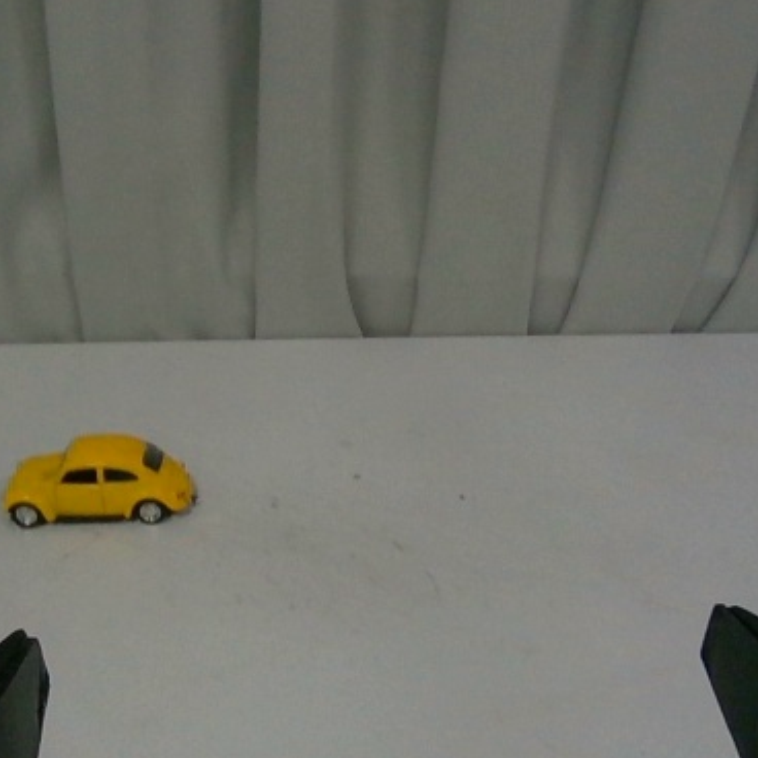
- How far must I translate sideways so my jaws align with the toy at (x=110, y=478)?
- 10.6cm left
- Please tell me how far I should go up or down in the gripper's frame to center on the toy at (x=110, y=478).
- 18.9cm down
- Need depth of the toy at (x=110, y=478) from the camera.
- 48.9cm
